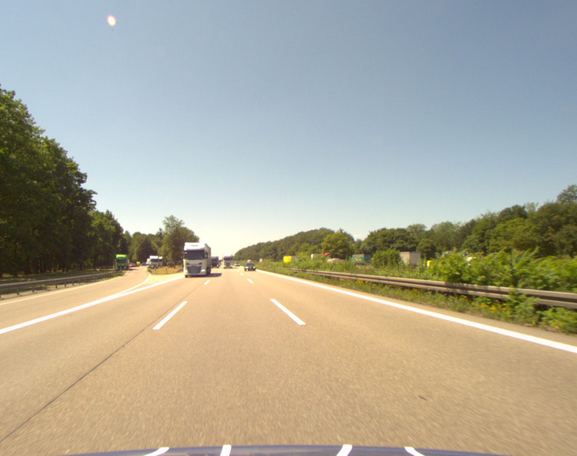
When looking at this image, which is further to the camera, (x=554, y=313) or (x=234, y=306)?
(x=234, y=306)

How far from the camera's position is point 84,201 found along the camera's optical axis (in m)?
53.8

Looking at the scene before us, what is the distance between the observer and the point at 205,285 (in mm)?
24305

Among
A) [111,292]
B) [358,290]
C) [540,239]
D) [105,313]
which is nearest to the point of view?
[105,313]

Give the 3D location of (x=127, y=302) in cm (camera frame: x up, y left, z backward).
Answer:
(-330, 729, -1469)

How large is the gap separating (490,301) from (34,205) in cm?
4089

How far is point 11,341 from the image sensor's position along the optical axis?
6917mm

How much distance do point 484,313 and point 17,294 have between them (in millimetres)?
24886

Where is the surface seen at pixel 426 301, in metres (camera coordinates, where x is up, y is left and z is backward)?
(-2.56, -4.48, -12.80)

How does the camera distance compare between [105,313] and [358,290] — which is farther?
[358,290]

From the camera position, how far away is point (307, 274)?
99.6ft

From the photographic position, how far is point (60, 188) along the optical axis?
48177 millimetres

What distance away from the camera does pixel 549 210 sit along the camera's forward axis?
79.8 metres

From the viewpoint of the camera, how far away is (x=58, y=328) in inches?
334

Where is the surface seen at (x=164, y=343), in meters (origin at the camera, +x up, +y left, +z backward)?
(-2.41, 2.63, -6.92)

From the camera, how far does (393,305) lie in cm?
1278

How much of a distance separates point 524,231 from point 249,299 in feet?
230

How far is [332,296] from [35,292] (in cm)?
1977

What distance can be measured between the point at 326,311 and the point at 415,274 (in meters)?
6.68

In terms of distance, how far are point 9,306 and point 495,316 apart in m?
17.9

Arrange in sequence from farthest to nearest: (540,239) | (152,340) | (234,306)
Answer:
(540,239) > (234,306) > (152,340)

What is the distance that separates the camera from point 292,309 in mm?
11775
